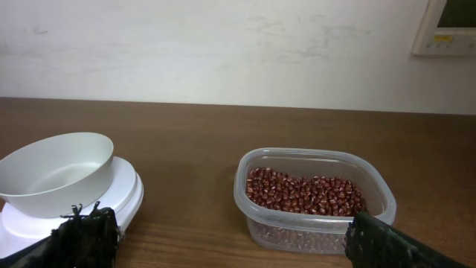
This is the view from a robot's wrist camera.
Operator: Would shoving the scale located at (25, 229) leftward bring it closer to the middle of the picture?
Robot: No.
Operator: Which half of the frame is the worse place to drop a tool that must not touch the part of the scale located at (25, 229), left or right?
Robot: Left.
